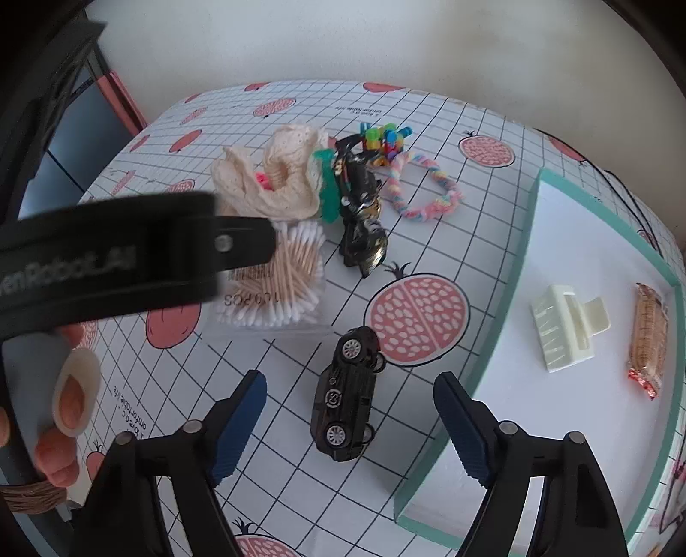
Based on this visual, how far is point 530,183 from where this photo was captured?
0.202 metres

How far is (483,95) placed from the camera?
0.292 meters

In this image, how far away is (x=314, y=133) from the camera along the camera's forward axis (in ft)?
0.529

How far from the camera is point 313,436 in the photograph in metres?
0.129

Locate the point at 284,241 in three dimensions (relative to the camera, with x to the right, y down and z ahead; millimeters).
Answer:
(-41, -39, 165)

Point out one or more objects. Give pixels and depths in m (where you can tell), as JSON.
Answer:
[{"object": "black toy car", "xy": [345, 396], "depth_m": 0.125}, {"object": "wrapped snack", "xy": [647, 338]}, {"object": "teal tray", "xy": [509, 274]}, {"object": "pomegranate tablecloth", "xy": [428, 128], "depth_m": 0.250}, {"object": "white hair clip", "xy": [565, 327], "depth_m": 0.115}]

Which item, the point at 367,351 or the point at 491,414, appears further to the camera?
the point at 367,351

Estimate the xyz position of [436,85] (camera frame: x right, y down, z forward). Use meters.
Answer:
(0.154, -0.376, 0.322)

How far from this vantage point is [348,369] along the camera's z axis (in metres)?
0.130

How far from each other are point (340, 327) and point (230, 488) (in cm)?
14.1

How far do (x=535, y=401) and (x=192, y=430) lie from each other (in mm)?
184

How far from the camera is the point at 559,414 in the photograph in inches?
4.83

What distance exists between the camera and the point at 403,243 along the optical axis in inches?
7.50

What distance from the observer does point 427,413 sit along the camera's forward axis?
143 millimetres

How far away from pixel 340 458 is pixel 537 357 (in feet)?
0.457

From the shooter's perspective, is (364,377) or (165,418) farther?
(165,418)

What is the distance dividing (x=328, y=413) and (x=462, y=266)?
13.5 centimetres

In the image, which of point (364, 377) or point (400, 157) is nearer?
point (364, 377)
